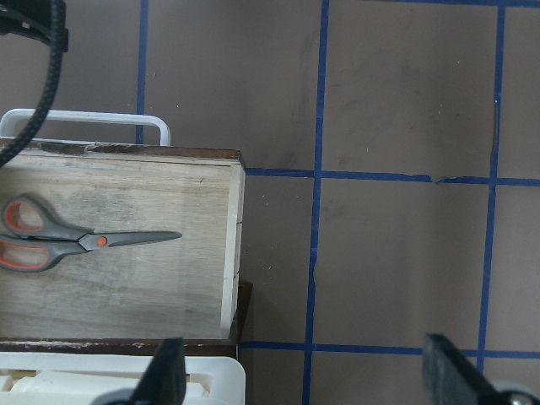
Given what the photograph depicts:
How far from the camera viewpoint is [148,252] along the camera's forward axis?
16.33 inches

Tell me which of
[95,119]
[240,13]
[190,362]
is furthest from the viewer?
[240,13]

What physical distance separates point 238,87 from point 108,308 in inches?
12.54

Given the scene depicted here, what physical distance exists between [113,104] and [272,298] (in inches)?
13.50

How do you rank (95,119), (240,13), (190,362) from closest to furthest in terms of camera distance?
1. (190,362)
2. (95,119)
3. (240,13)

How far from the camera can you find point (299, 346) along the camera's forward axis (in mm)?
544

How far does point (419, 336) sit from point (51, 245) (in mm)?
475

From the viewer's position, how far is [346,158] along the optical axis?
1.748 feet

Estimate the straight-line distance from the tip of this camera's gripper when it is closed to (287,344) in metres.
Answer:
0.408

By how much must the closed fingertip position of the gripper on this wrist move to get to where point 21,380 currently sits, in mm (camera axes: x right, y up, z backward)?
(-197, -74, -128)

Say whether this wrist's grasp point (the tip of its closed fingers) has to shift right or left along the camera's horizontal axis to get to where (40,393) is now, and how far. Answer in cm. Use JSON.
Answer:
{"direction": "left", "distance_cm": 17.4}

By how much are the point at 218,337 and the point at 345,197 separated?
24.9cm

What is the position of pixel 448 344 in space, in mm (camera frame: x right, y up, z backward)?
(60, -48, -133)

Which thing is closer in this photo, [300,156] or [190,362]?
[190,362]

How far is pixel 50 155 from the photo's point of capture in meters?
0.381

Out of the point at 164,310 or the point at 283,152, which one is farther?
the point at 283,152

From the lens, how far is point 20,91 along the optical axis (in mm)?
531

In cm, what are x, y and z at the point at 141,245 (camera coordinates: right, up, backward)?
(-13.7, -4.5, -41.5)

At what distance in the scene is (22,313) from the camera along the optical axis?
0.411m

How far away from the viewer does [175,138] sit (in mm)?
533

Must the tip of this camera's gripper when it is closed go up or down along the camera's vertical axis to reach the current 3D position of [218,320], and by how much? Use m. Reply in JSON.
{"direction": "down", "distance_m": 0.065}

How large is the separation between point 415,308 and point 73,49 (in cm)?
58.5

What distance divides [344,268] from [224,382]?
0.290m

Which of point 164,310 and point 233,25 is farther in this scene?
point 233,25

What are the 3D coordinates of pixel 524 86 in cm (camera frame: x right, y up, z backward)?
(34.2, 15.9, -52.7)

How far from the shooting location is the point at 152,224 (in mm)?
417

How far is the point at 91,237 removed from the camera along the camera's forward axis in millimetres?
411
